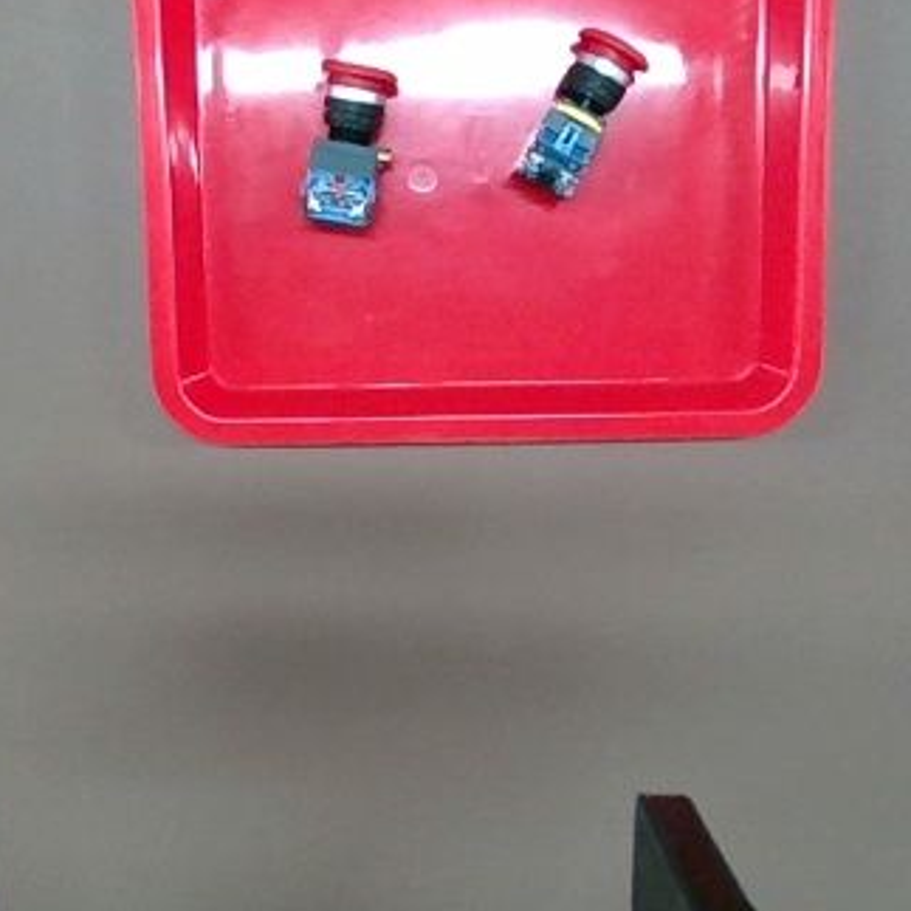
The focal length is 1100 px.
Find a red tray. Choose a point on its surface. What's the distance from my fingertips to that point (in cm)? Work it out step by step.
Where the fingertips would meet: at (315, 817), depth: about 16.4 cm
Red tray: at (647, 306), depth: about 56.0 cm
Ahead = object depth - fingertip depth = 56.0 - 16.4 = 39.6 cm
Right of the fingertips: about 14.5 cm
Down from the fingertips: about -11.3 cm
Straight-line distance = sqrt(ahead^2 + right^2 + down^2) = sqrt(39.6^2 + 14.5^2 + (-11.3)^2) = 43.7 cm
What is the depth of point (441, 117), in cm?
54.9
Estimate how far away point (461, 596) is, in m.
0.586
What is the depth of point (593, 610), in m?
0.585
